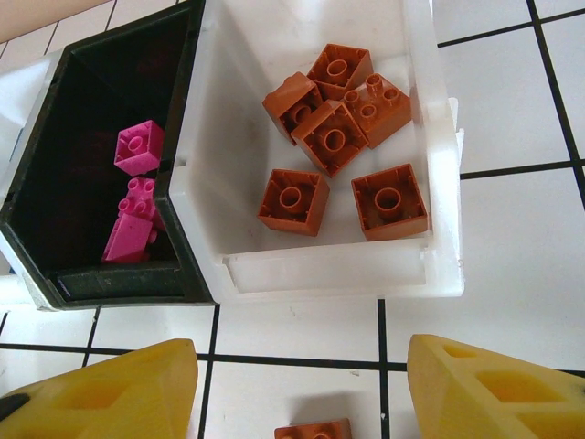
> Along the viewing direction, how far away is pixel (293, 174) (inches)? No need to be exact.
8
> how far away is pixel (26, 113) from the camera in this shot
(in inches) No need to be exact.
12
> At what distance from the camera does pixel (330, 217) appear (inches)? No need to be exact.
8
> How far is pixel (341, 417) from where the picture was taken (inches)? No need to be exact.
7
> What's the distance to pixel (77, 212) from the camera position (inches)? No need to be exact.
10
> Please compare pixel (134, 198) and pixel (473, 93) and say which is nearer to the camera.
pixel (473, 93)
